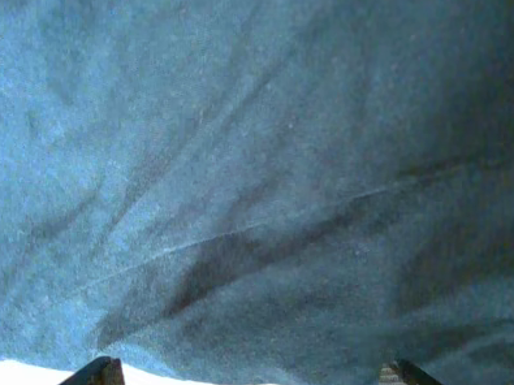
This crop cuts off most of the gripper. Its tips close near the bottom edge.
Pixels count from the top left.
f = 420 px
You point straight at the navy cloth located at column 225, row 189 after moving 0.01 m to the left and 0.03 m up.
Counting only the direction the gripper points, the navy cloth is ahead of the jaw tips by 0.04 m.
